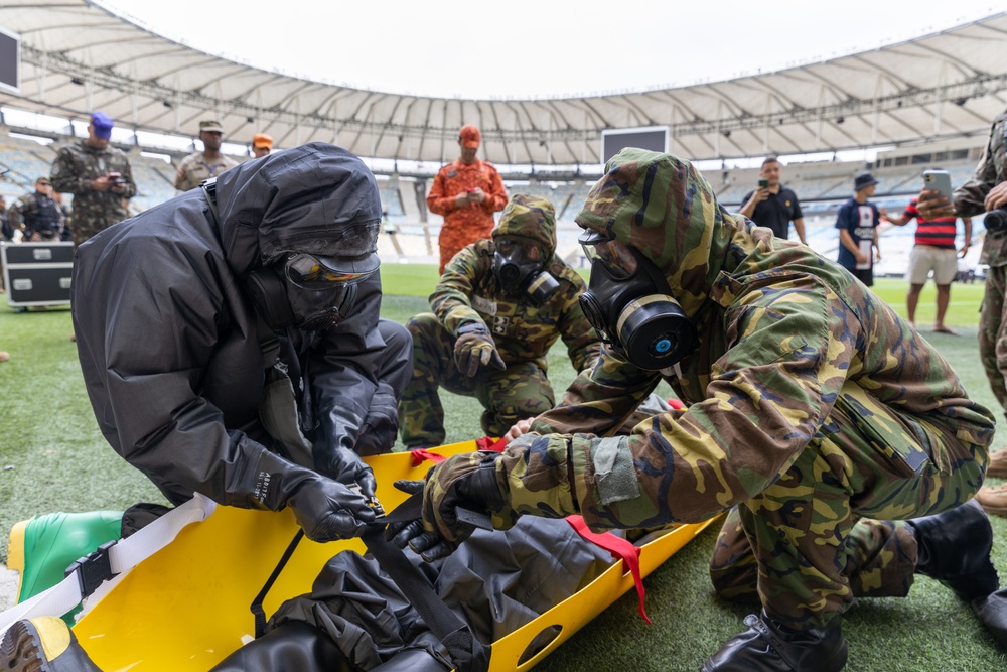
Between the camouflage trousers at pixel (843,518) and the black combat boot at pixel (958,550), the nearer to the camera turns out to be the camouflage trousers.
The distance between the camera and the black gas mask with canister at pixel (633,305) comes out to 116.7 cm.
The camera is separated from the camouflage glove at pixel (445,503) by 108.0 cm.
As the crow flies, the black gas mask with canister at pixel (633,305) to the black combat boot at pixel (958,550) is 91.2 cm.
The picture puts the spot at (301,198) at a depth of 129.1 cm.
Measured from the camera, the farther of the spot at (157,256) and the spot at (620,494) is the spot at (157,256).
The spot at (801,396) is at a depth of 97.2 cm.
